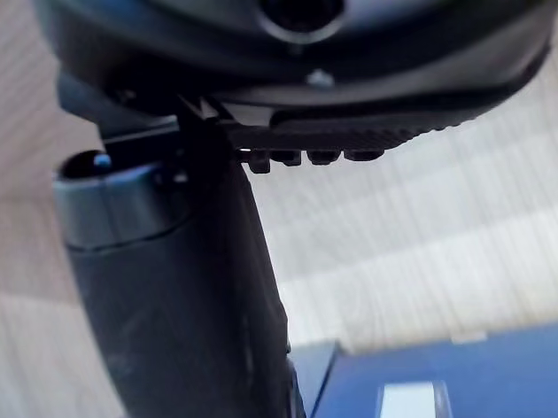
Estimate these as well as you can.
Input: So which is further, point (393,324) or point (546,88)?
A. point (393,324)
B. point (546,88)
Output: A. point (393,324)
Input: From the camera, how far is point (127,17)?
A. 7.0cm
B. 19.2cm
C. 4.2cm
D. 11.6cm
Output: C. 4.2cm
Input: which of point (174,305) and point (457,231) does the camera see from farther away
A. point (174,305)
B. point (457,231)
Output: B. point (457,231)
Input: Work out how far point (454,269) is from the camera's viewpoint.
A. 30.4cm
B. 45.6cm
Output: A. 30.4cm
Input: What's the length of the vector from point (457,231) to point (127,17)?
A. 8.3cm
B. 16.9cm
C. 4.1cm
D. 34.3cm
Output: D. 34.3cm
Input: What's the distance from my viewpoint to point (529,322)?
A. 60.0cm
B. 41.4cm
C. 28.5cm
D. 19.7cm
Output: C. 28.5cm
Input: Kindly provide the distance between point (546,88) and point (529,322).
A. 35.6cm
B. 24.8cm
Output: B. 24.8cm
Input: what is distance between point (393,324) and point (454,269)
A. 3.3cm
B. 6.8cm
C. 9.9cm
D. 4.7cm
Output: C. 9.9cm
